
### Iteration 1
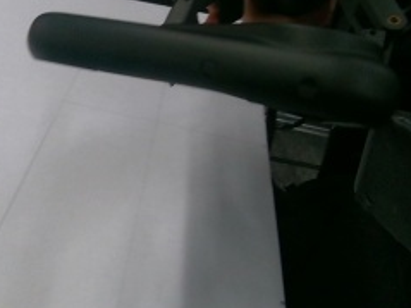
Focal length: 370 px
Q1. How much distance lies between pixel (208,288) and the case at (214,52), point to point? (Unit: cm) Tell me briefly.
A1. About 19.8 cm.


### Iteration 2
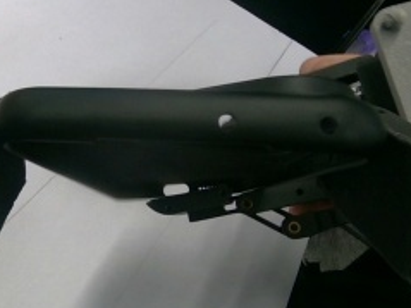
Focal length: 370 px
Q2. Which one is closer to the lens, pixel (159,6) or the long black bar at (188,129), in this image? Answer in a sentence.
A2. Pretty sure it's the long black bar at (188,129).

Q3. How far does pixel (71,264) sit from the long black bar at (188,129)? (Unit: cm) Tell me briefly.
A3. About 20.2 cm.

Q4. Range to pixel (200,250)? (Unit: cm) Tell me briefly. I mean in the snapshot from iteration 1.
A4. 27.4 cm.

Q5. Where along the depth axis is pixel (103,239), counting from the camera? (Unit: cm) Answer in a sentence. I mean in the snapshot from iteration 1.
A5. The camera is 25.7 cm from pixel (103,239).

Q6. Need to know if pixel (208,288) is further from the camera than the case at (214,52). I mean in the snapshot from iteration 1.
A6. yep

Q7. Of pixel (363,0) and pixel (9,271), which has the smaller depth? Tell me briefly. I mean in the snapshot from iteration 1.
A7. pixel (363,0)

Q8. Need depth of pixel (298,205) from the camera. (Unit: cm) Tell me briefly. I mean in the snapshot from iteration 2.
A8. Approximately 17.5 cm.

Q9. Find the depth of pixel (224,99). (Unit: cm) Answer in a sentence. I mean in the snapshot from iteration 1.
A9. Pixel (224,99) sits about 41.2 cm away.

